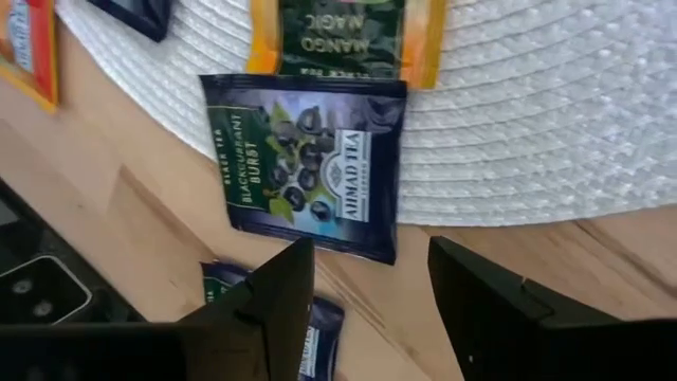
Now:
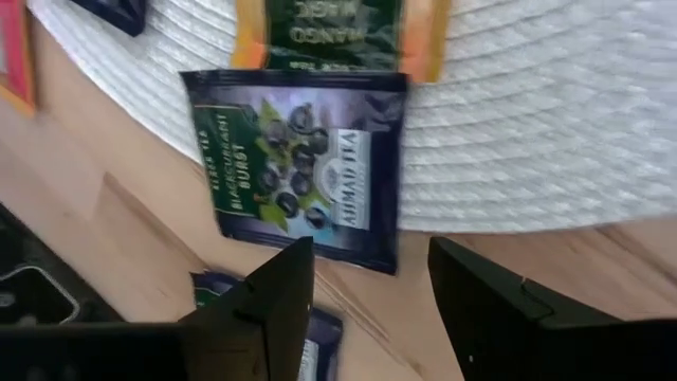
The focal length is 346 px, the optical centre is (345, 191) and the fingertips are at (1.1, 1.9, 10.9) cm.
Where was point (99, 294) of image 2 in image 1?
[111, 283]
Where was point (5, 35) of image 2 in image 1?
[33, 38]
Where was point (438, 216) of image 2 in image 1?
[432, 211]
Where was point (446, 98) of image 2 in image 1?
[441, 104]
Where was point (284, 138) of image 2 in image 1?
[293, 137]
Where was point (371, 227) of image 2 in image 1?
[370, 220]
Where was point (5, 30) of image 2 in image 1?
[33, 33]
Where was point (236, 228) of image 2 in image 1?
[245, 220]
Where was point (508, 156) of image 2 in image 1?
[496, 157]
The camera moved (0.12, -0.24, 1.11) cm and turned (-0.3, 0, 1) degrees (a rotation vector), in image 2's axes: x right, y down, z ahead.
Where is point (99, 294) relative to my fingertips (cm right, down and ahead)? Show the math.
In image 1: (111, 283)
Lens distortion: small
Without the rotation = (111, 283) rotated by (0.3, 0, -1) degrees = (113, 285)
Shift in x = 113 - 99 = 14 px
Pixels from centre = 113 - 345 = -232 px
Depth = (focal length * move right - pixels from centre * move ahead) / shift = (346 * 0.12 - (-232) * 1.11) / 14 = (41.52 - (-257.52)) / 14 = 299.04 / 14 = 21.4 cm
Right of the camera ~ -15.4 cm
Down from the camera ~ 6.5 cm
From the fingertips = (right, down, depth) - fingertips = (-15.4, 6.5, 21.4) - (1.1, 1.9, 10.9) = (-16.5, 4.6, 10.5) cm
Between the fingers? no
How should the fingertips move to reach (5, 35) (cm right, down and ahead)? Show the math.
In image 1: (33, 38)
Lens distortion: small
Without the rotation = (33, 38) rotated by (0.3, 0, -1) degrees = (30, 41)
Shift in x = 30 - 5 = 25 px
Pixels from centre = 30 - 345 = -315 px
Depth = (focal length * move right - pixels from centre * move ahead) / shift = (346 * 0.12 - (-315) * 1.11) / 25 = (41.52 - (-349.65)) / 25 = 391.17 / 25 = 15.6 cm
Right of the camera ~ -15.5 cm
Down from the camera ~ -7.1 cm
From the fingertips = (right, down, depth) - fingertips = (-15.5, -7.1, 15.6) - (1.1, 1.9, 10.9) = (-16.6, -9.0, 4.7) cm
Between the fingers? no
